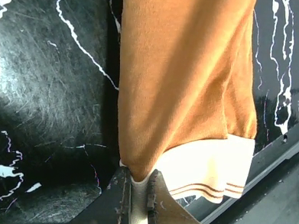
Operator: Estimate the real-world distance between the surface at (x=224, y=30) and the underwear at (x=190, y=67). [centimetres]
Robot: about 2.5 centimetres
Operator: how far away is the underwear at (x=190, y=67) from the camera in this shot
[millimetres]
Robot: about 132 millimetres
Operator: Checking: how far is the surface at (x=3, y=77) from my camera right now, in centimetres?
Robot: about 11.2 centimetres
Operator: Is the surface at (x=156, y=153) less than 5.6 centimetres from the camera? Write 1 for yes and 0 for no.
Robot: 0
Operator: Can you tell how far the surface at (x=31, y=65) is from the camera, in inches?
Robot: about 4.6 inches
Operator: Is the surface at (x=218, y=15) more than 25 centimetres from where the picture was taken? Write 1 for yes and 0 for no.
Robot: 0
